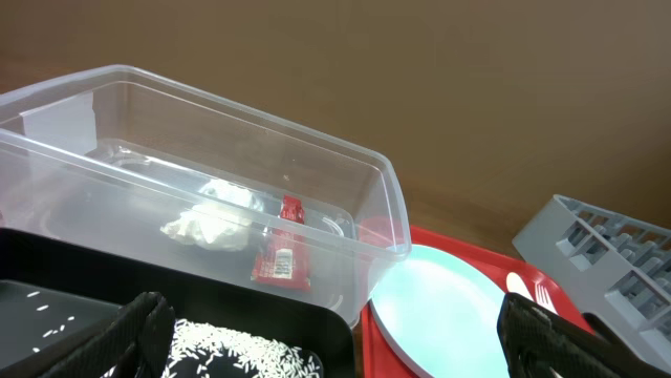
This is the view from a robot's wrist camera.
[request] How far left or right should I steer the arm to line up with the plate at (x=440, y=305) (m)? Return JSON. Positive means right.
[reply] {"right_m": 0.11}
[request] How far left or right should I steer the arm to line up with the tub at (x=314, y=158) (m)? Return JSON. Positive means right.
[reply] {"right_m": -0.03}
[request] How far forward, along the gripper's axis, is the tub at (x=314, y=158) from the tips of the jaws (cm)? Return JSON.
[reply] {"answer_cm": 30}
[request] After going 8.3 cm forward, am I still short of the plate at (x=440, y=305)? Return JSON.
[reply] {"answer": true}
